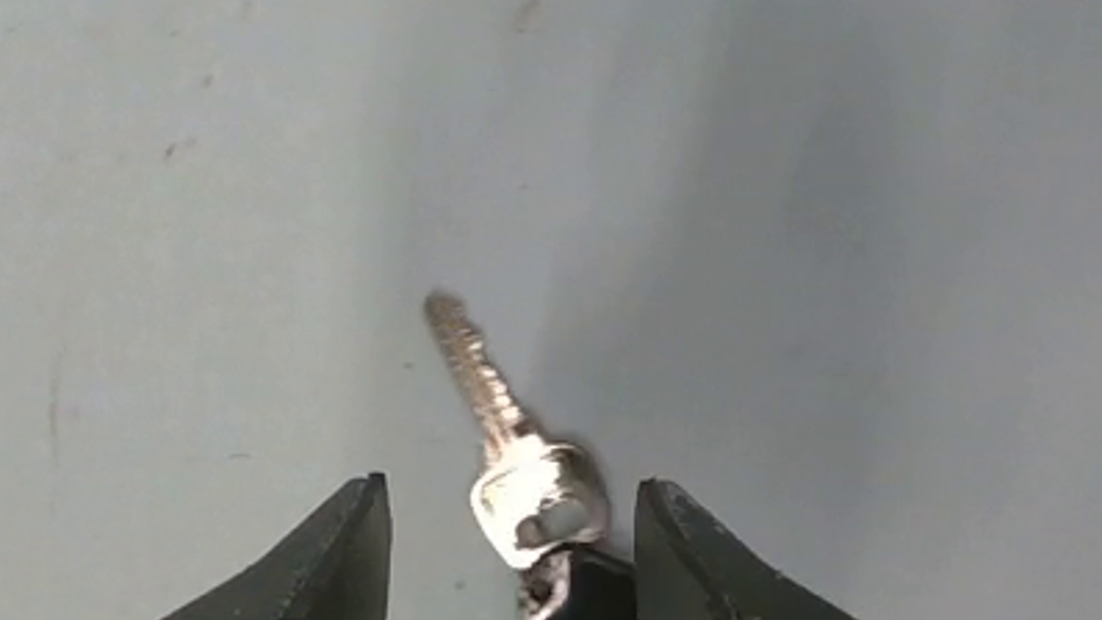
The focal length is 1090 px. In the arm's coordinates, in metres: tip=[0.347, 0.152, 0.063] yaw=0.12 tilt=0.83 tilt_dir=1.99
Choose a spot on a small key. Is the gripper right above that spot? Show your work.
Small key: at (535, 496)
Spot straight below the gripper: (599, 444)
Gap right in the image: about -0.012 m
Gap up in the image: about -0.010 m
Image right, in the arm's axes = (cos(yaw), sin(yaw)) = (cos(0.12), sin(0.12)) = (0.993, 0.120)
Image up, in the arm's axes = (-sin(yaw), cos(yaw)) = (-0.120, 0.993)
Move = gap right * image right + gap up * image up = -0.012 * (0.993, 0.120) + (-0.010) * (-0.120, 0.993) = (-0.011, -0.011) m
New position = tip + move = (0.347, 0.152) + (-0.011, -0.011) = (0.336, 0.141) m
Distance to move = sqrt((-0.011)^2 + (-0.011)^2) = 0.016 m
Lined up (within 0.02 m)? 0.016 < 0.02, so yes
